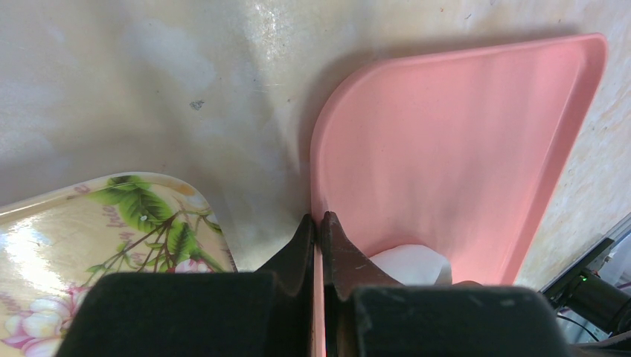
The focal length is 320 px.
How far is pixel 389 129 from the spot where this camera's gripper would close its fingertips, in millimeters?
53

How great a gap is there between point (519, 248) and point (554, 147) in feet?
0.351

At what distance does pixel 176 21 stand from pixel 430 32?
0.104 metres

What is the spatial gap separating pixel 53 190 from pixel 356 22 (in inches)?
4.49

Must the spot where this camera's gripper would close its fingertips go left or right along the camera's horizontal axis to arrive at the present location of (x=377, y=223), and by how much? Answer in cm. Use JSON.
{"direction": "right", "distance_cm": 3.1}

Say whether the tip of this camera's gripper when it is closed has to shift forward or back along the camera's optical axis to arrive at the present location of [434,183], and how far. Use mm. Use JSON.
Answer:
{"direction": "forward", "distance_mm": 41}

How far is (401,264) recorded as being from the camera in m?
0.196

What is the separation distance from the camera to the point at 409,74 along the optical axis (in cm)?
14.1

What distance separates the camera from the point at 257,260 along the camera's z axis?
0.483 ft

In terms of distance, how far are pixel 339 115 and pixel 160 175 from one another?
0.231 feet

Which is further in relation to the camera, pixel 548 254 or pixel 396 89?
pixel 548 254

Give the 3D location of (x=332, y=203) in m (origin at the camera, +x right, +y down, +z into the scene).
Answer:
(0.006, 0.012, 0.152)

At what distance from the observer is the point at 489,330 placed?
0.031 meters

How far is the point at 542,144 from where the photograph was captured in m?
0.244

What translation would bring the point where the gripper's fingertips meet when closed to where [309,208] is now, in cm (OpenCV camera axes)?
(-0.5, -0.5, 0.1)

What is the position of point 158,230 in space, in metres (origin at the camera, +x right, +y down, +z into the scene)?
(-0.057, 0.018, 0.112)

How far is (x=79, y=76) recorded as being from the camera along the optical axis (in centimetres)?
8.5

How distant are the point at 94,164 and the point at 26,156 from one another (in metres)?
0.015

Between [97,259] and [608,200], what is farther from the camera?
[608,200]

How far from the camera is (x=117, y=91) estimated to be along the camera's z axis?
91 mm

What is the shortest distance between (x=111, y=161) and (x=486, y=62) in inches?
6.86

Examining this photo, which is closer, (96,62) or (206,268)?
(96,62)

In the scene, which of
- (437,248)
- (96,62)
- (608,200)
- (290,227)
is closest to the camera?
(96,62)

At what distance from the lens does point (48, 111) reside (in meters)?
0.085

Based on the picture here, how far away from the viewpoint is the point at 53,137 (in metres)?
0.088

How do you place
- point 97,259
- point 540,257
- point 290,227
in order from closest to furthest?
point 97,259
point 290,227
point 540,257

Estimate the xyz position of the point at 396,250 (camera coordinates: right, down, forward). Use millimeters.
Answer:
(46, 43, 194)
